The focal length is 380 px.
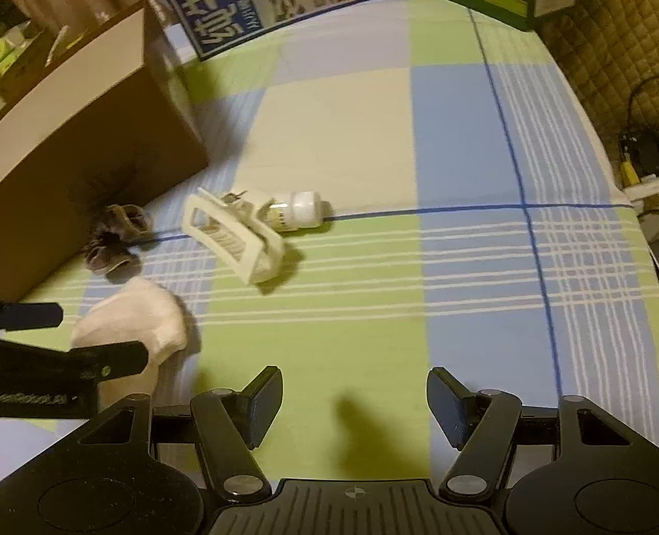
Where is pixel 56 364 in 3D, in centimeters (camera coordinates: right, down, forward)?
(-12.0, 4.0, 13.1)

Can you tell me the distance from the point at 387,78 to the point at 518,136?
13.3cm

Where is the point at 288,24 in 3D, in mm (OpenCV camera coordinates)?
(-55, -306, 409)

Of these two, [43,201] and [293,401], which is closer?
[293,401]

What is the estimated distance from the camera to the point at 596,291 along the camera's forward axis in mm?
191

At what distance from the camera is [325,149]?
292 millimetres

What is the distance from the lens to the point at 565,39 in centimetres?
40.4

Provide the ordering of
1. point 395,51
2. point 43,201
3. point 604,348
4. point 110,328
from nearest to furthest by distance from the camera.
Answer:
point 604,348 → point 110,328 → point 43,201 → point 395,51

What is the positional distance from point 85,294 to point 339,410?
25.0 cm

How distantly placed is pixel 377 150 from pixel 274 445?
218 mm

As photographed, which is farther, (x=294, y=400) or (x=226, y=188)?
(x=226, y=188)

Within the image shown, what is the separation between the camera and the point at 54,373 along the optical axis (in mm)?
130

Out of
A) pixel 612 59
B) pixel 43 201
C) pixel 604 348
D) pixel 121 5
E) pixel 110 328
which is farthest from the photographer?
pixel 121 5

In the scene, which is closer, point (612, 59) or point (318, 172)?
point (318, 172)

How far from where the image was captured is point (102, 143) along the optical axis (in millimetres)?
246

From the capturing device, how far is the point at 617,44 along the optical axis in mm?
378

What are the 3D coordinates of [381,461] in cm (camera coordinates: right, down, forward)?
(2.6, 10.3, 18.2)

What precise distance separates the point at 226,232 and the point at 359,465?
0.18 m

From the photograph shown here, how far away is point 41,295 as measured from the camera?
0.31 meters

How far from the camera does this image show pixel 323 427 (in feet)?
0.65

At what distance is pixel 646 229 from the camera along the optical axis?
1.427ft

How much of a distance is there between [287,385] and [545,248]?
18.0 cm

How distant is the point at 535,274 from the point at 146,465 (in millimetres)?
221
